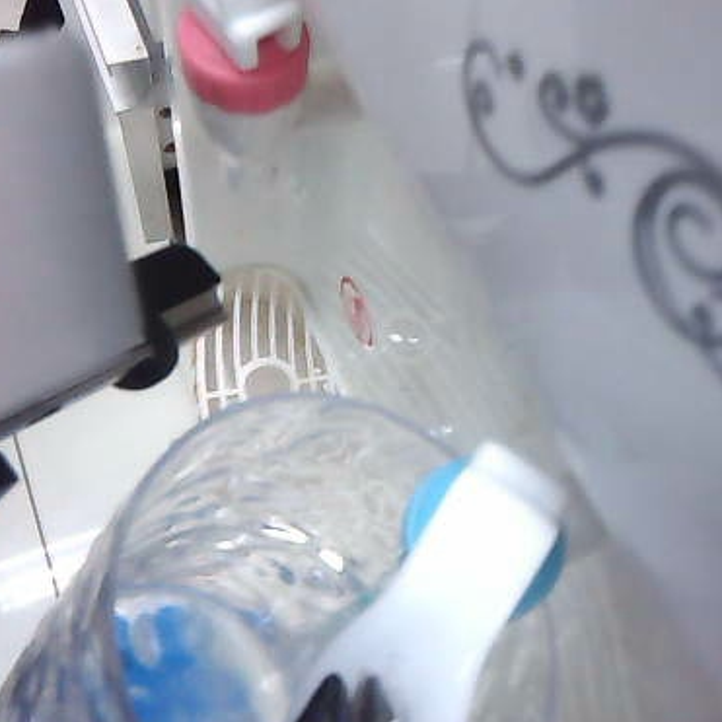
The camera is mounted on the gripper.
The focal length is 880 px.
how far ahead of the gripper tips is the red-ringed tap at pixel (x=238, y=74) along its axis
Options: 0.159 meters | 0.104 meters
0.104 meters

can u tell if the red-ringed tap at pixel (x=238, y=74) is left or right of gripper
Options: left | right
left

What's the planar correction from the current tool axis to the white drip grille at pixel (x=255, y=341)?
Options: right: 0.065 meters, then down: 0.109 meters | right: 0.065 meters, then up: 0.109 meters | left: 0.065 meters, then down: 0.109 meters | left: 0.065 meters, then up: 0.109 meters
left: 0.065 meters, then down: 0.109 meters

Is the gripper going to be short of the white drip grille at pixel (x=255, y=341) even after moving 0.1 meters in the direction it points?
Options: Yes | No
Yes

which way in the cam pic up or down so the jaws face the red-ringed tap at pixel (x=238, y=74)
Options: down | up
up

